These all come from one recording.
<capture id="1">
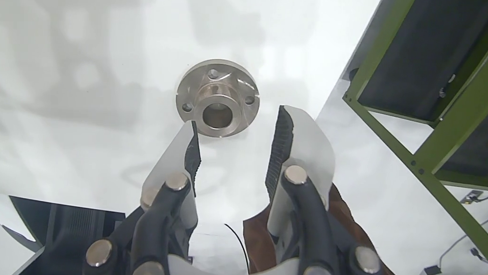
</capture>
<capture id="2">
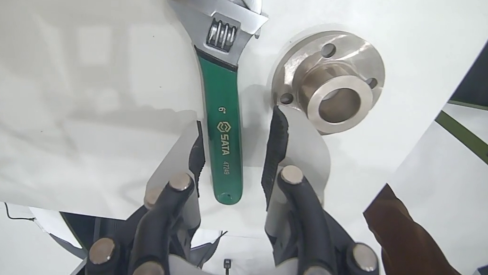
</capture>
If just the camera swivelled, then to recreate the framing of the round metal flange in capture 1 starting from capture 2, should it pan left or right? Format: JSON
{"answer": "right"}
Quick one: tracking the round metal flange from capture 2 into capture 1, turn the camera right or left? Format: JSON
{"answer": "left"}
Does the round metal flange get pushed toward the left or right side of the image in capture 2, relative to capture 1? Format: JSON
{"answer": "right"}
